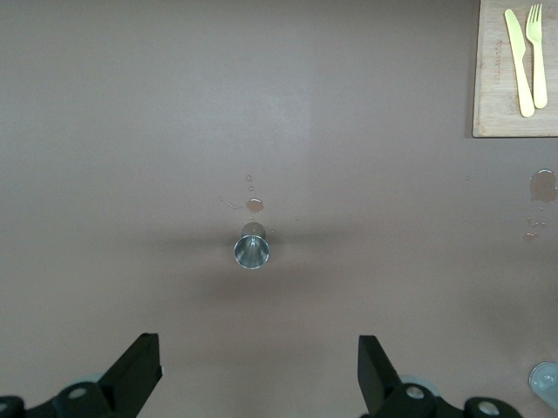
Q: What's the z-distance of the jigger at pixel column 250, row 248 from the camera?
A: 48.1 cm
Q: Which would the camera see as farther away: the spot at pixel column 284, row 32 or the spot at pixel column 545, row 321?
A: the spot at pixel column 545, row 321
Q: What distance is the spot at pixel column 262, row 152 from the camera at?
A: 55.2 cm
